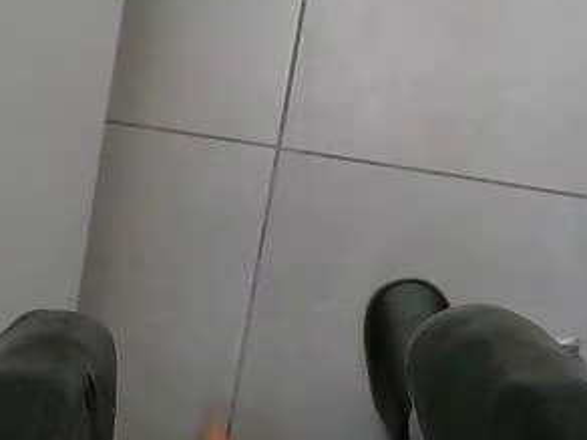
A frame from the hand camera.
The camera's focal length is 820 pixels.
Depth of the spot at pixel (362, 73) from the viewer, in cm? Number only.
63.9
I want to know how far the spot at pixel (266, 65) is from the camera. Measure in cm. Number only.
64.2
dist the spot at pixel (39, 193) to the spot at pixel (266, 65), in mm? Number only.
241
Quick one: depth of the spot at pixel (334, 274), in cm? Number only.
64.2
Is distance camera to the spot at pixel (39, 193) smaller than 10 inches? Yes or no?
No.
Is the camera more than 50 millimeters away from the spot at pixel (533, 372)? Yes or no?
Yes.
